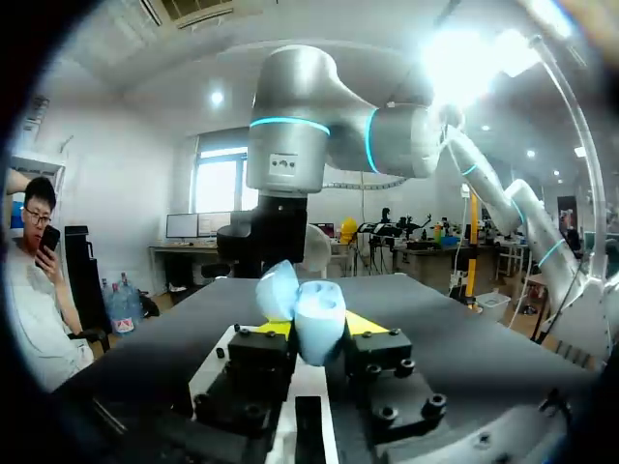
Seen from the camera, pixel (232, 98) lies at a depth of 1.98 meters.
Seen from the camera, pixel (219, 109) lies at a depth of 2.13 meters.
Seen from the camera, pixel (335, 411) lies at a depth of 0.14 meters.
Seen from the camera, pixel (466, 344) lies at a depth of 0.22 meters.
